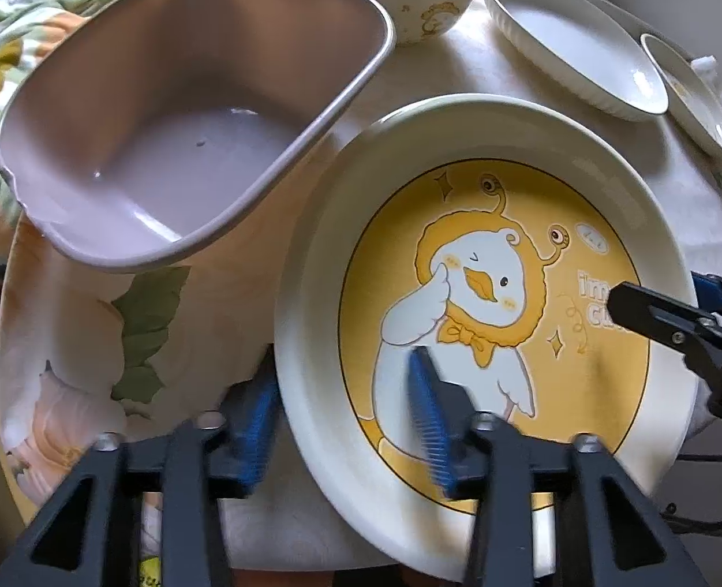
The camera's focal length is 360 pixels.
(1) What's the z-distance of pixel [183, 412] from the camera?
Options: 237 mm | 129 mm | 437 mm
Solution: 129 mm
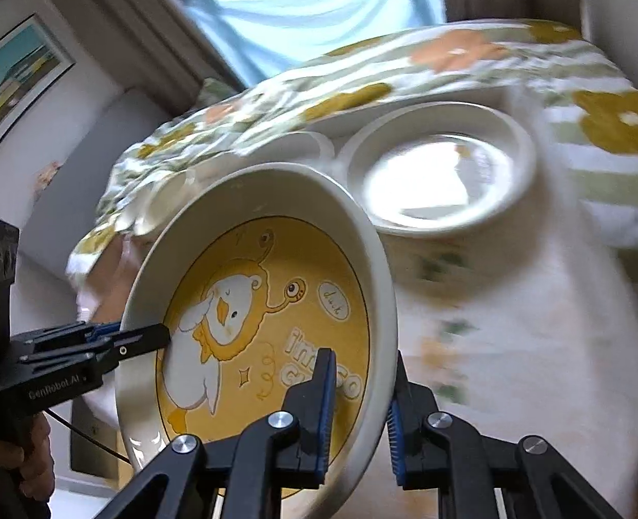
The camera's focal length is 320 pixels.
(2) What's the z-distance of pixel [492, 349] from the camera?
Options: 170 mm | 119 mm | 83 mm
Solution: 170 mm
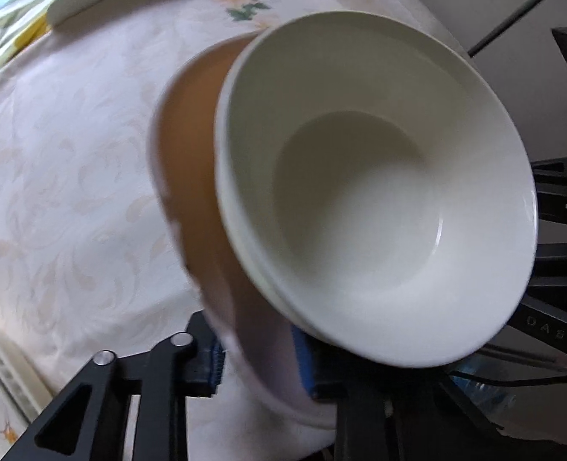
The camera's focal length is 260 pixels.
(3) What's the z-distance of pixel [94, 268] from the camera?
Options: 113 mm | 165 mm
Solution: 113 mm
